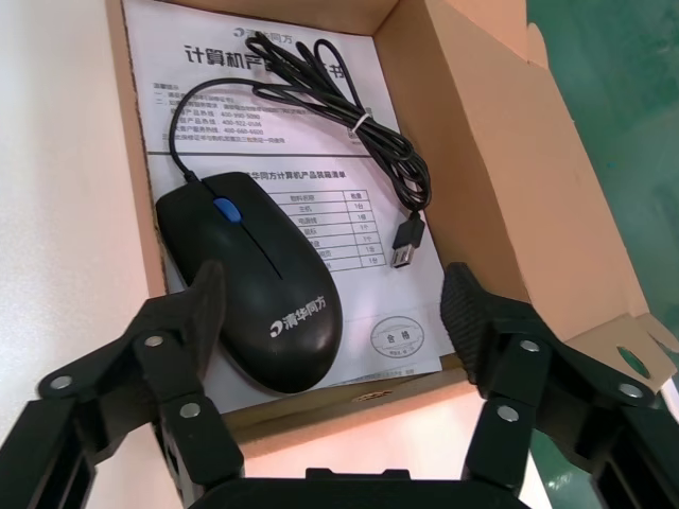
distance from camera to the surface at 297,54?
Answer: I'd say 279mm.
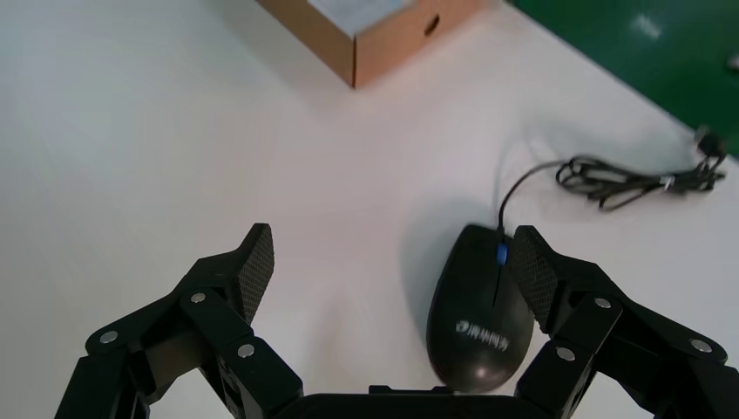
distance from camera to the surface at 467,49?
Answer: I'd say 374mm.
